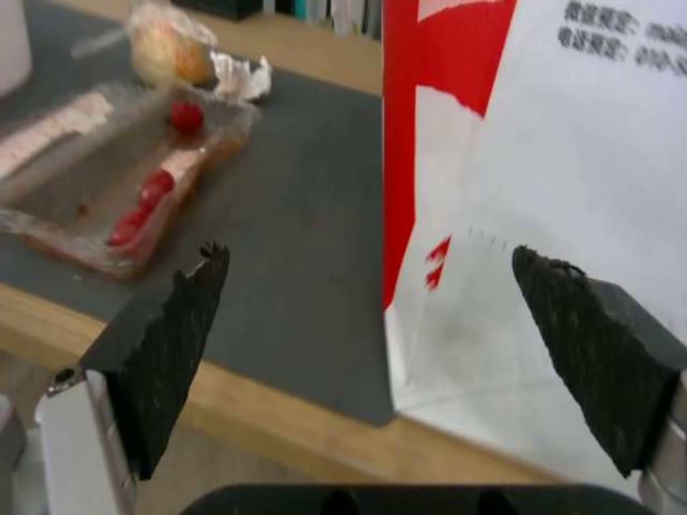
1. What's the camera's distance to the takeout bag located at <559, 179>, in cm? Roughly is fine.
13 cm.
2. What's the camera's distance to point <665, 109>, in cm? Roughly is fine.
11 cm.
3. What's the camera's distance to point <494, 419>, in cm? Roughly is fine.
18 cm.
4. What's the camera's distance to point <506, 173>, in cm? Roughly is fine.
14 cm.
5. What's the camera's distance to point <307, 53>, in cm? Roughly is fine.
59 cm.
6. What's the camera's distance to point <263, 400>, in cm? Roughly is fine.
20 cm.
